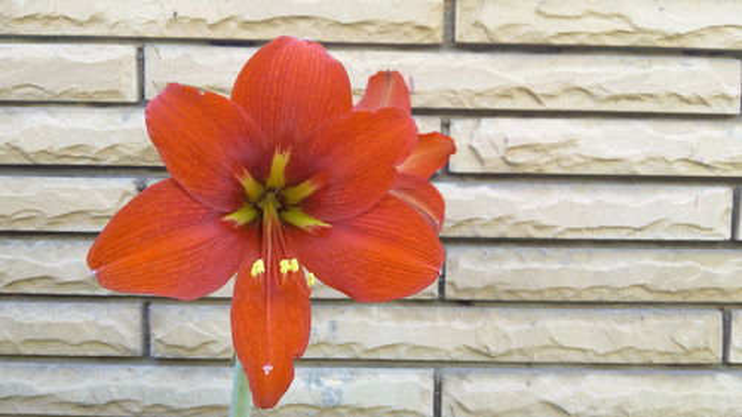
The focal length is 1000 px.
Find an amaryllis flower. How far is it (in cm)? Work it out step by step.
Location: (281, 201)
Endpoints: (106, 287), (441, 135)
Span in pixels = √((441 - 106)² + (287 - 135)²) = 368 px
True span ≈ 17.6 cm
Depth = focal length × true span / span in pixels = 1000 × 17.6 / 368 = 47.8 cm
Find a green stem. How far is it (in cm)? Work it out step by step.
Location: (239, 392)
Endpoints: (236, 356), (241, 416)
Span in pixels = √((241 - 236)² + (416 - 356)²) = 60 px
True span ≈ 2.9 cm
Depth = focal length × true span / span in pixels = 1000 × 2.9 / 60 = 48.3 cm
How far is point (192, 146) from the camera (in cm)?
46.6
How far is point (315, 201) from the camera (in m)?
0.504
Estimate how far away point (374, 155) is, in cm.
48.6
